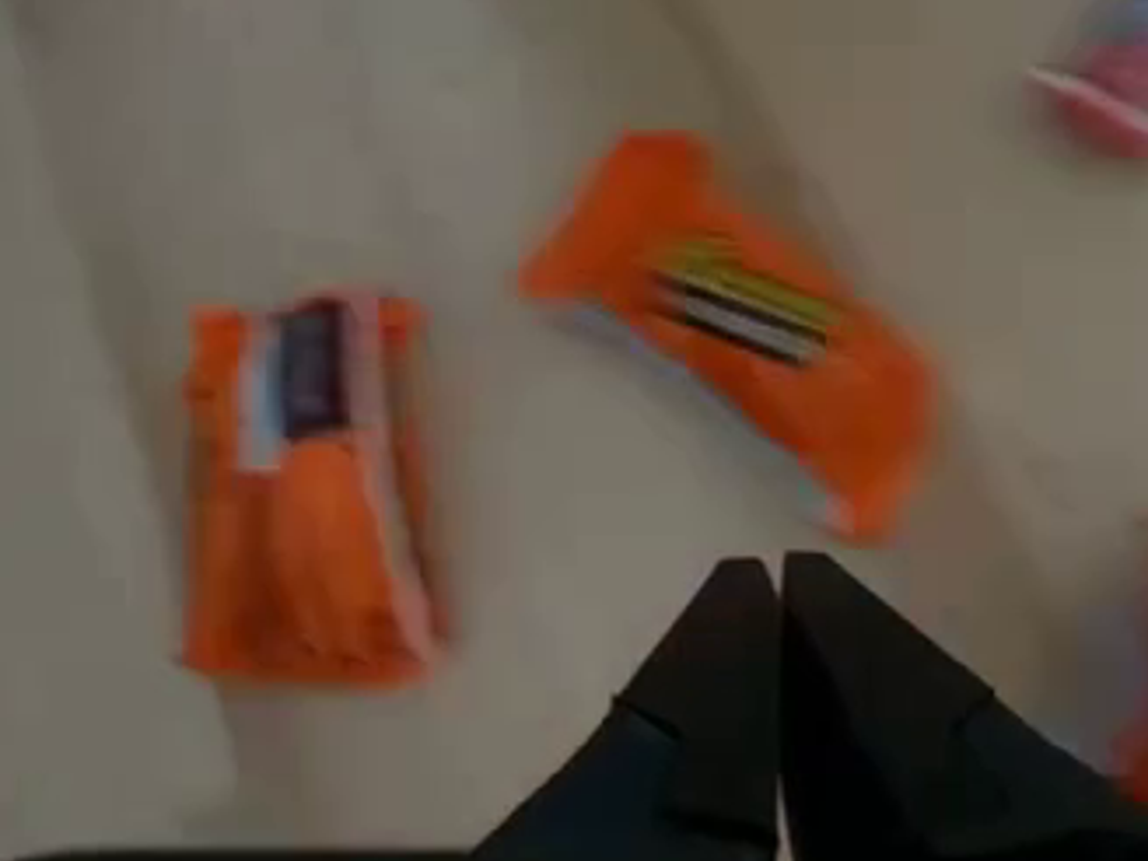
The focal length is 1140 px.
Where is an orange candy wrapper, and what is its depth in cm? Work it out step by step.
Pixel: (656, 257)
Edges: (582, 194), (922, 452)
Size in the image = √((922 − 582)² + (452 − 194)²) = 427 px
Real size ≈ 7.7 cm
Distance from the camera = focal length × real size ÷ size in the image = 1140 × 7.7 ÷ 427 = 20.6 cm
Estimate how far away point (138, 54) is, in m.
0.251
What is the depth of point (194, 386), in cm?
21.4
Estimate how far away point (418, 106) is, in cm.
23.2
